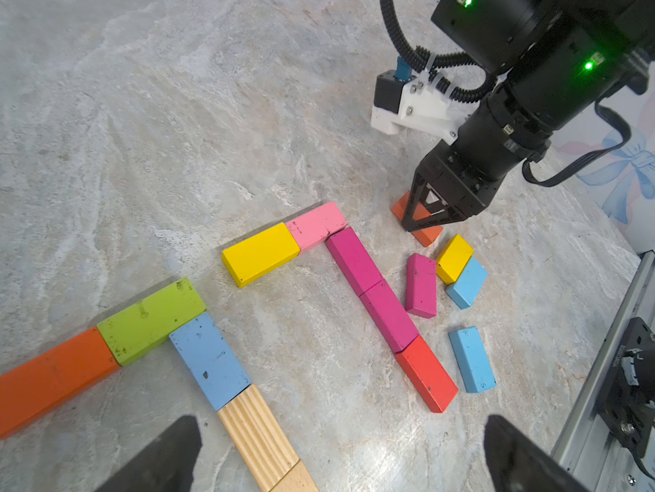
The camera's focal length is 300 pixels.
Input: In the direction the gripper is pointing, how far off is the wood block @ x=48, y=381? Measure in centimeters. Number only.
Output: 6.1
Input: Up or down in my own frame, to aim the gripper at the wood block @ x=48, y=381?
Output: down
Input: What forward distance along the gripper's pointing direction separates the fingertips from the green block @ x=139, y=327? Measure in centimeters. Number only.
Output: 9.4
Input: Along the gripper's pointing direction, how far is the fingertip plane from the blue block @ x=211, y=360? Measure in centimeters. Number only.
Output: 9.1
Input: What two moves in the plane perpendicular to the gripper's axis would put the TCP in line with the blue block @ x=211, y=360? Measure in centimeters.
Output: left: 9.0 and down: 6.4
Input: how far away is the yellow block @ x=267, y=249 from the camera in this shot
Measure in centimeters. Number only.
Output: 25.0
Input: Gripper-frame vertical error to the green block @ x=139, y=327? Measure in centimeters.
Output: down: 4.0
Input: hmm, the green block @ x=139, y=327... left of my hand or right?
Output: left
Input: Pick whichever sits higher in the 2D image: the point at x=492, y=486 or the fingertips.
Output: the fingertips
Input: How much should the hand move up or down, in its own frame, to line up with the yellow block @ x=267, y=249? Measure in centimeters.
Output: down: 2.0
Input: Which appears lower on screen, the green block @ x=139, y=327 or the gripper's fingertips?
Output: the gripper's fingertips
